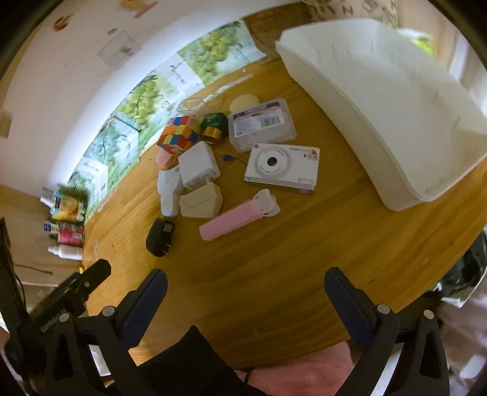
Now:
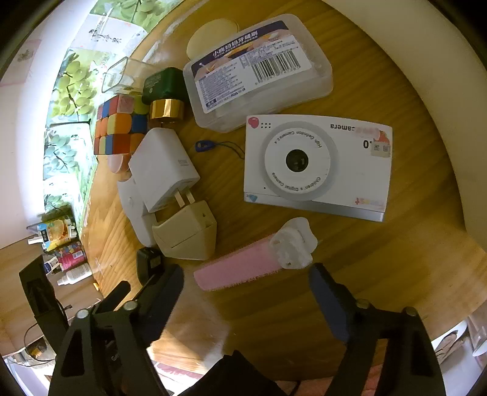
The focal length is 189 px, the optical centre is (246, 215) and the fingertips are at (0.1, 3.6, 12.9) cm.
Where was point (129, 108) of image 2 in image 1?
[192, 126]
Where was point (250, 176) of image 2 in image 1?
[249, 168]
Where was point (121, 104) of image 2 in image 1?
[189, 121]
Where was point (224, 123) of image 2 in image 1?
[241, 146]
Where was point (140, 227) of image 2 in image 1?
[167, 200]
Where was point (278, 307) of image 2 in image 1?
[252, 264]
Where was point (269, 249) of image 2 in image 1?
[252, 202]
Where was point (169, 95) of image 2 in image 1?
[218, 126]
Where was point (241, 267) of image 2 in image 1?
[234, 217]
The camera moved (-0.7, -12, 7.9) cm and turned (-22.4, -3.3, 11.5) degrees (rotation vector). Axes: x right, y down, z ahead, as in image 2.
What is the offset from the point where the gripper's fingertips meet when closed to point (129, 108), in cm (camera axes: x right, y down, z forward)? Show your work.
Match in image 1: (192, 126)
Lens distortion: too large to triangulate
Depth ≈ 11.9 cm
Right of the camera ≈ -10.0 cm
Down from the camera ≈ -9.2 cm
From the fingertips = (right, down, depth) - fingertips = (-10.0, -9.2, 11.9) - (0.1, 3.6, 12.9) = (-10.1, -12.8, -1.0) cm
Is that point where the fingertips would close? no
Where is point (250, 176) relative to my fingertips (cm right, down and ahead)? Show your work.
Match in image 1: (249, 168)
Lens distortion: small
Corrected for the turn = (249, 168) rotated by (22.4, 3.3, -11.5) degrees = (242, 75)
Parallax in y = 75 - 176 = -101 px
Pixels from centre = 75 - 215 = -140 px
Depth = (focal length * move down - pixels from centre * move ahead) / parallax = (189 * (-12) - (-140) * 7.9) / (-101) = (-2268 - (-1106)) / (-101) = -1162 / (-101) = 11.5 cm
Right of the camera = (x - centre x) * depth / focal length = (250 - 246) * 11.5 / 189 = 0.2 cm
Down from the camera = (y - centre y) * depth / focal length = (176 - 215) * 11.5 / 189 = -2.4 cm
From the fingertips = (right, down, depth) - fingertips = (0.2, -2.4, 11.5) - (0.1, 3.6, 12.9) = (0.1, -6.0, -1.4) cm
Is that point where the fingertips would close? no
